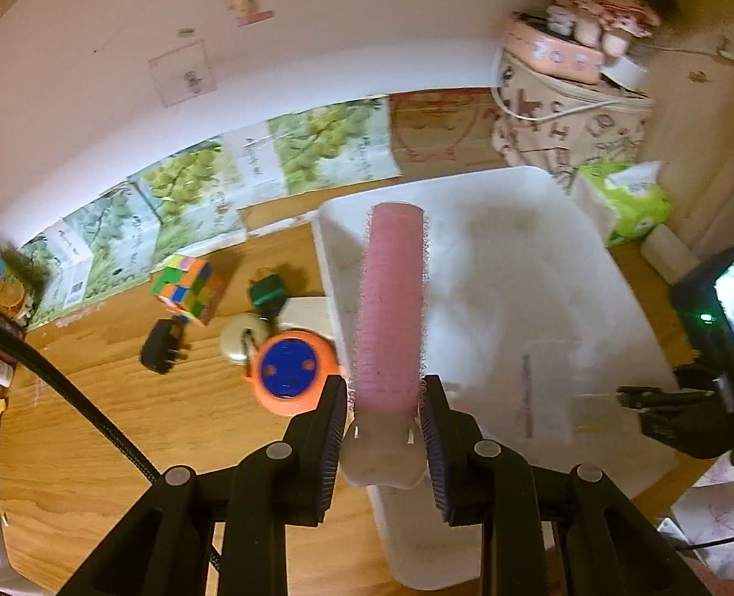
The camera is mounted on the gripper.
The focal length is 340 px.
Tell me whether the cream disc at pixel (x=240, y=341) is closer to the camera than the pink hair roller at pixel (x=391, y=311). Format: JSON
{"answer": false}

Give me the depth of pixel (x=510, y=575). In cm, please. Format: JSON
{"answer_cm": 3.8}

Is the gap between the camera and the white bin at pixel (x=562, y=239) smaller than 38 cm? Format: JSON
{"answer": true}

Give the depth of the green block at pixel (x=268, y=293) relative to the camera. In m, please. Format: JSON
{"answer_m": 0.314}

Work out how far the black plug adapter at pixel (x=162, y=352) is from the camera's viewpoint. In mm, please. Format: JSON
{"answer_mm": 309}

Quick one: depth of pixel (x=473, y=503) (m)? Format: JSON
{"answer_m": 0.062}

